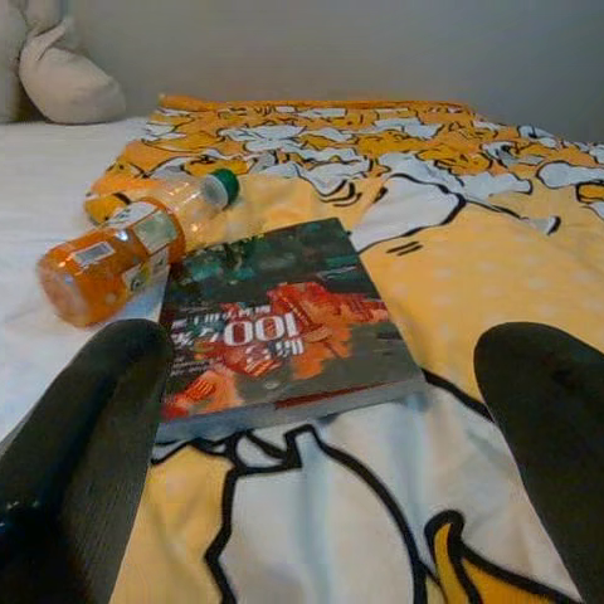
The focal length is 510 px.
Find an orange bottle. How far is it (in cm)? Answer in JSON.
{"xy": [89, 273], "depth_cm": 31.6}
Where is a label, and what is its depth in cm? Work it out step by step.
Pixel: (101, 251)
Opposite edges: (75, 261), (110, 246)
Size in the image = sqrt((110 - 75)^2 + (261 - 246)^2) = 38 px
Real size: about 2.4 cm
Distance = focal length * real size / size in the image = 510 * 2.4 / 38 = 32.2 cm
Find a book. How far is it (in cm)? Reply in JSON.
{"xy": [285, 334], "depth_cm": 28.4}
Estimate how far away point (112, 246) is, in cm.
33.1
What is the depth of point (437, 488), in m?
0.215
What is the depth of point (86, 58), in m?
1.082
